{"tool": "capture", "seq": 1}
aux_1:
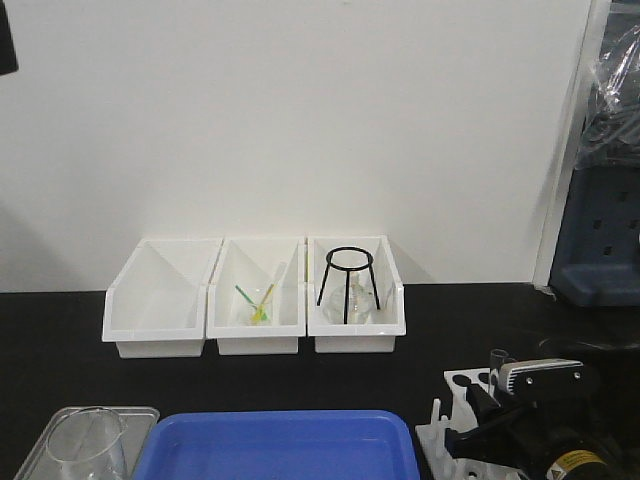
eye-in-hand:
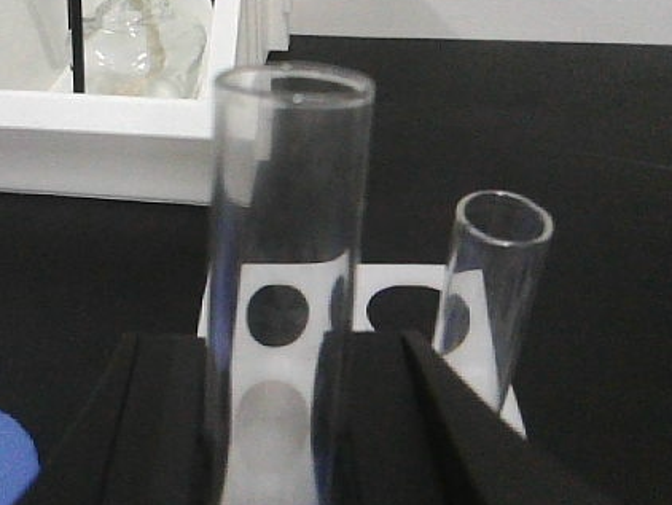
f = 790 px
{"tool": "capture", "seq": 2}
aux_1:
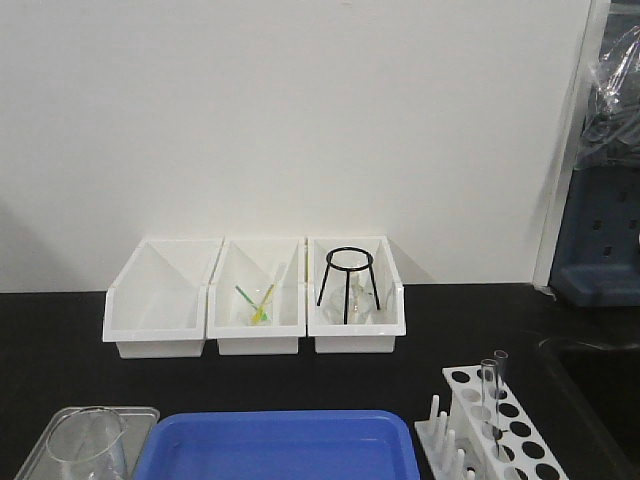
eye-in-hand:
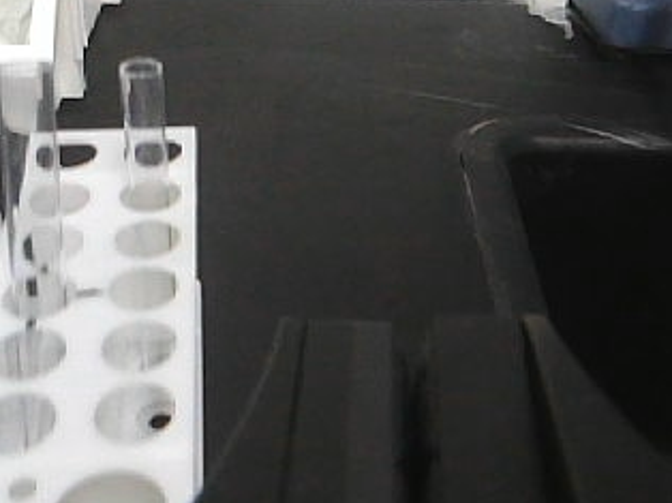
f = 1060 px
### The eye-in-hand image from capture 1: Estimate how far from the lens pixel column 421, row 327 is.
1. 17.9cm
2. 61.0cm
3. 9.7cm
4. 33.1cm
4.

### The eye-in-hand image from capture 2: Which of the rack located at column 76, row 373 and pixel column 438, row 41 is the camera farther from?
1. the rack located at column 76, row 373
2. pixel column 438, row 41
2.

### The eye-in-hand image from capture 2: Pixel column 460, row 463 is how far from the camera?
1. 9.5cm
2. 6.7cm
1.

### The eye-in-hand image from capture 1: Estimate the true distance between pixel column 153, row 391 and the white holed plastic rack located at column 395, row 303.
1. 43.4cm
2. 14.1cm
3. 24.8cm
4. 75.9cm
3.

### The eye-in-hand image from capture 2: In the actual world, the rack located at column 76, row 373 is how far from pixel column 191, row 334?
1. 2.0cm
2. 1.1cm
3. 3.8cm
3.

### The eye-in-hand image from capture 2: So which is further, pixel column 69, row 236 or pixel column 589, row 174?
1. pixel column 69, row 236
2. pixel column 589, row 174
2.

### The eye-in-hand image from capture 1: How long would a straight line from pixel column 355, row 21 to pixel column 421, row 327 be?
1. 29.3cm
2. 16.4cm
1.

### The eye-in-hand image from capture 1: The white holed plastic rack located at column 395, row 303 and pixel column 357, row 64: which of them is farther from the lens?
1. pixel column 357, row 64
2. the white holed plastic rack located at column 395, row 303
1.

